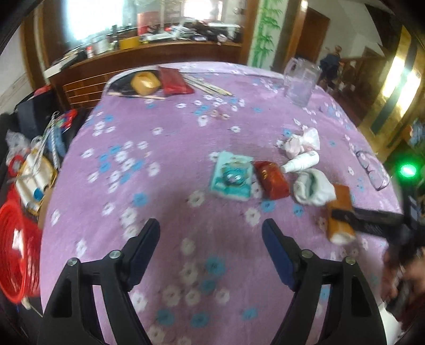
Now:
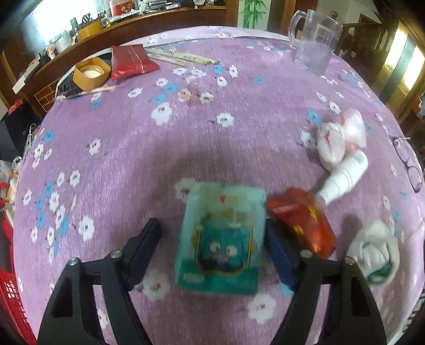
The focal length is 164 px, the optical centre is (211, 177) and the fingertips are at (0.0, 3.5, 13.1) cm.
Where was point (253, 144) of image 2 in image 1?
[249, 142]
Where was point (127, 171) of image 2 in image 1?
[184, 145]
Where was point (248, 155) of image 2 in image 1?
[246, 146]
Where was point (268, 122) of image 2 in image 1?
[259, 133]
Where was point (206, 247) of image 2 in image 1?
[226, 175]
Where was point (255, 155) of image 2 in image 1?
[250, 147]
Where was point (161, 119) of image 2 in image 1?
[202, 123]
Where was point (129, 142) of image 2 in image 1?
[183, 131]
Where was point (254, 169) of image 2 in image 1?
[248, 152]
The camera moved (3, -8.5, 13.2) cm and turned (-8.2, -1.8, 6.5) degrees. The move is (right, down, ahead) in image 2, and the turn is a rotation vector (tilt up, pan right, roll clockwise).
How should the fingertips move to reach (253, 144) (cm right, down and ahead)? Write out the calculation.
Match in image 1: (249, 142)
Lens distortion: small
Without the rotation = (249, 142) rotated by (8.2, 1.8, -6.5) degrees = (250, 111)
Disparity in y = 111 - 144 = -33 px
Pixels from centre = 111 - 177 = -66 px
Depth = (focal length * move down - pixels from centre * move ahead) / disparity = (164 * (-8.5) - (-66) * 13.2) / (-33) = (-1394 - (-871.2)) / (-33) = -522.8 / (-33) = 15.8 cm
Right of the camera ~ 4.2 cm
Down from the camera ~ -3.3 cm
From the fingertips = (right, down, depth) - fingertips = (4.2, -3.3, 15.8) - (0.0, 3.5, 13.1) = (4.2, -6.8, 2.7) cm
Is that point where the fingertips would close? no
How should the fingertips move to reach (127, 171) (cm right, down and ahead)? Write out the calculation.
Match in image 1: (184, 145)
Lens distortion: too large to triangulate
Depth ~ 14.1 cm
Right of the camera ~ -7.9 cm
Down from the camera ~ -0.6 cm
From the fingertips = (right, down, depth) - fingertips = (-7.9, -0.6, 14.1) - (0.0, 3.5, 13.1) = (-7.9, -4.1, 1.0) cm
Is that point where the fingertips would close? no
